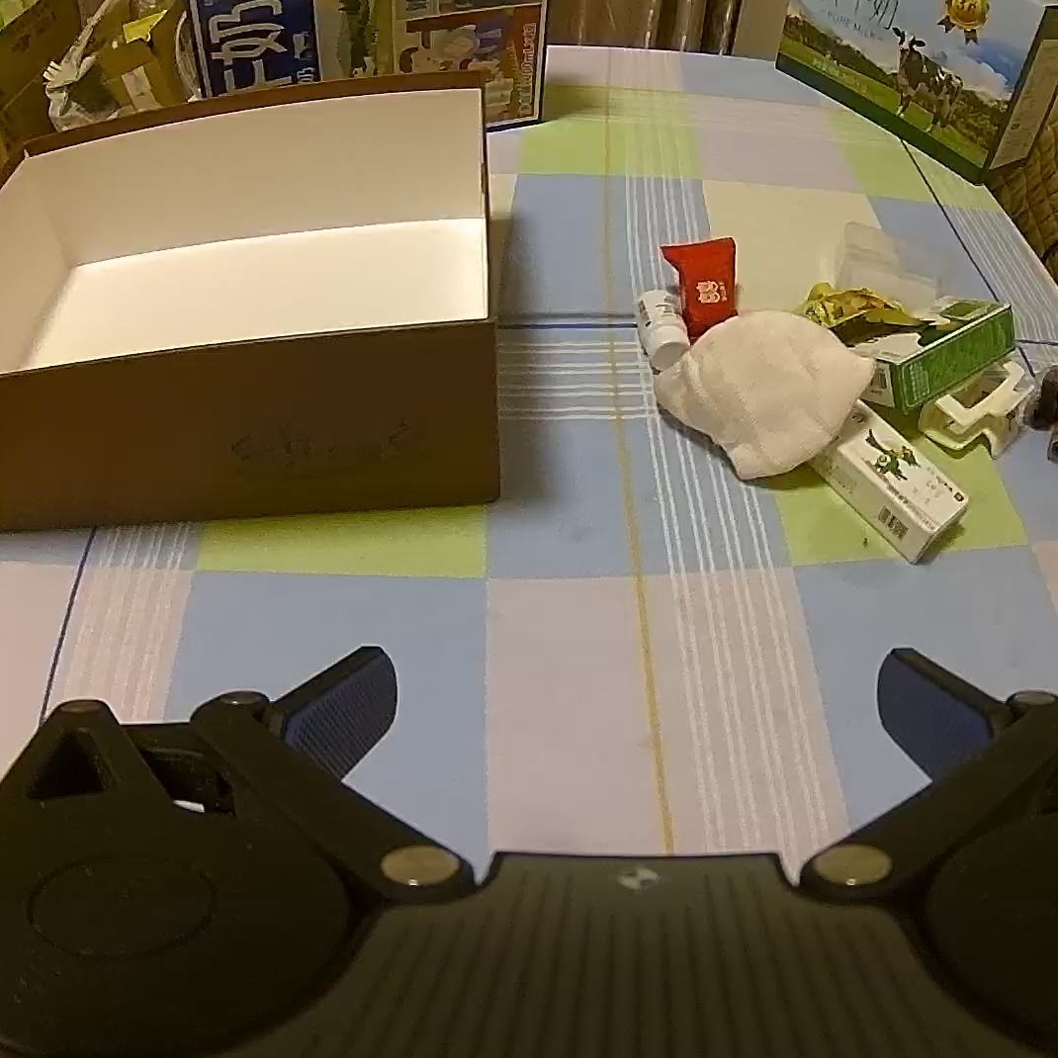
Q1. I'm curious how wide the white cloth is.
(A) 2.1 inches
(B) 3.2 inches
A1. B

Q2. If you stretched a string from the white cloth at (x=767, y=385) straight to the brown box at (x=235, y=305), how long would it be?
(A) 3.0 inches
(B) 13.2 inches
(C) 6.3 inches
A2. B

Q3. Who is nearer to the camera, the brown box at (x=235, y=305) or the white cloth?
(A) the brown box
(B) the white cloth
A3. B

